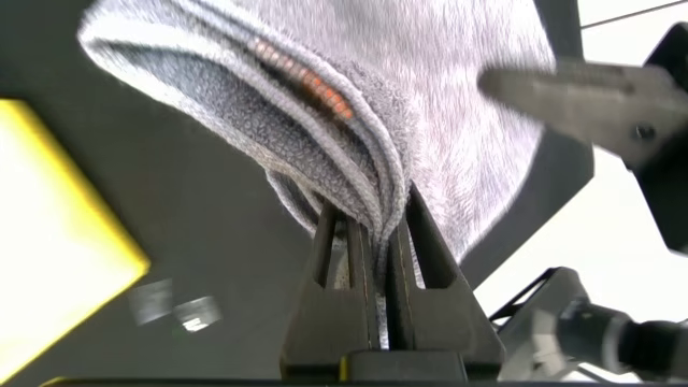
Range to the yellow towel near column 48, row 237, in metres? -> 0.207m
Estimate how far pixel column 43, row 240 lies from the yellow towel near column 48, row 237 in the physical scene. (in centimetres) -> 0.3cm
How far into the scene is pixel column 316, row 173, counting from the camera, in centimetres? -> 10.6cm
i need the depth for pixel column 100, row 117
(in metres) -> 0.222m
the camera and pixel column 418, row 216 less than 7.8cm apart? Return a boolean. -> false
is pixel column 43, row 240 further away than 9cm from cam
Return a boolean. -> true
